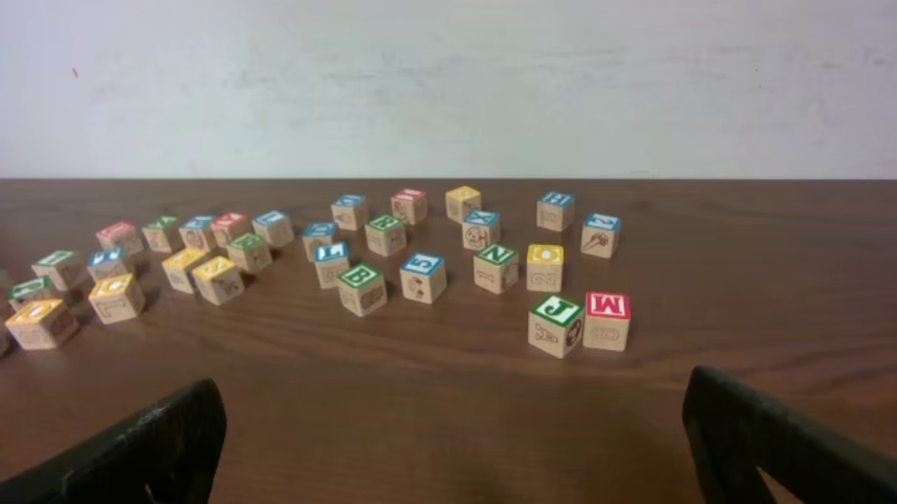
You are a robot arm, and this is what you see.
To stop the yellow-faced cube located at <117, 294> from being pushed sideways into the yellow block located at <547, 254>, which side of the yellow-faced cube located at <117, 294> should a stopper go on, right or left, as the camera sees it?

right

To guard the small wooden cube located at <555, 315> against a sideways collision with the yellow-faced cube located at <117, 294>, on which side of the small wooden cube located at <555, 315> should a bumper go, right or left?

left

